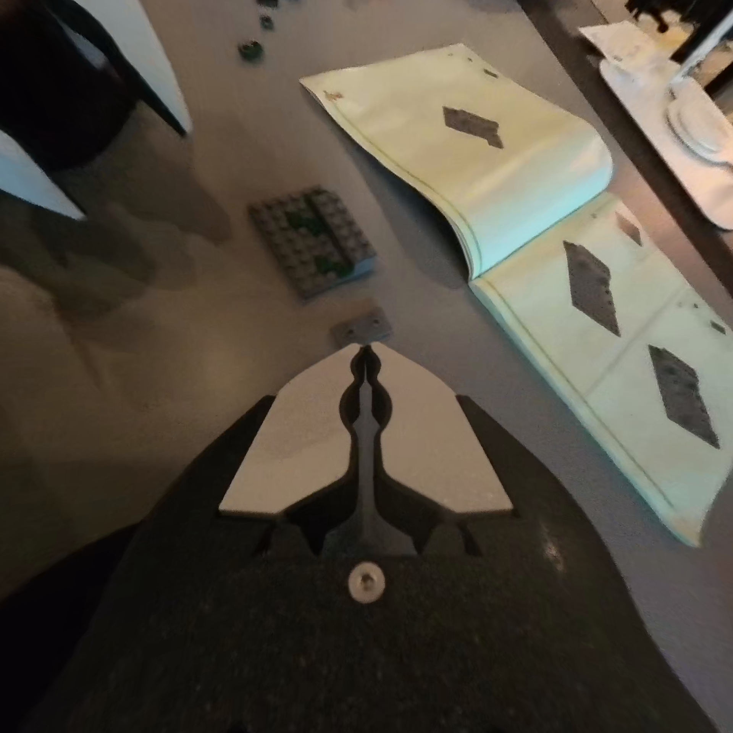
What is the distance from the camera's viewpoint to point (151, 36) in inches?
4.28

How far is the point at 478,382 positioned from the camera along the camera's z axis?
7.07 inches

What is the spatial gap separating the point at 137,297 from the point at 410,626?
6.79 inches

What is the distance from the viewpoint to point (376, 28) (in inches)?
10.23

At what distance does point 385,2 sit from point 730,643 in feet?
1.706

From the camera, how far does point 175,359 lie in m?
0.145

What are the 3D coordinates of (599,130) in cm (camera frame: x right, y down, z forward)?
(22.3, -22.6, 29.5)

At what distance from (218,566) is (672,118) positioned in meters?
0.526

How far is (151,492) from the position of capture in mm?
127

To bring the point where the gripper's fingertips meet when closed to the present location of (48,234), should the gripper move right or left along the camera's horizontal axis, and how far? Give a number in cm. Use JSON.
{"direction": "left", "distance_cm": 15.3}

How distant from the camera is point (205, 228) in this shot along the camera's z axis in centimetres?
16.9

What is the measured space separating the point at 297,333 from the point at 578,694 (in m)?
0.151

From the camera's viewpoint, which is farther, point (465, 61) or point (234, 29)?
point (465, 61)

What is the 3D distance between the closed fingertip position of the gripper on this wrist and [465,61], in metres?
0.302

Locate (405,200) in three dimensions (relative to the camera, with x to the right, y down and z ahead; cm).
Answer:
(2.7, -11.3, 20.9)

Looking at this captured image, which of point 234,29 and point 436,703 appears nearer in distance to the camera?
point 436,703

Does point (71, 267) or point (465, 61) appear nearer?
point (71, 267)

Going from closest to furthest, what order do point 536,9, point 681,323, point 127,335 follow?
point 127,335 < point 681,323 < point 536,9

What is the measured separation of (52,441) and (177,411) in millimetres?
46

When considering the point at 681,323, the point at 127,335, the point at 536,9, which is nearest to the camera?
the point at 127,335

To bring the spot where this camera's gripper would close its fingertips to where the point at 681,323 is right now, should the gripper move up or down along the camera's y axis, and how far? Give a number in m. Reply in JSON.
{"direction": "up", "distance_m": 0.024}

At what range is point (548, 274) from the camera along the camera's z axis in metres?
0.213

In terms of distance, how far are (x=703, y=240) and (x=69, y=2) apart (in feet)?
1.446

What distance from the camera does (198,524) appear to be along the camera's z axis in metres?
0.062

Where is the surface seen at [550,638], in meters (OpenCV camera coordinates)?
(0.026, 0.039, 0.043)

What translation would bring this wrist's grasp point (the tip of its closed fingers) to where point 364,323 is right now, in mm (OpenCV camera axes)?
(-1, -16, 27)

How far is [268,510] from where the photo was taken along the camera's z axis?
0.064m
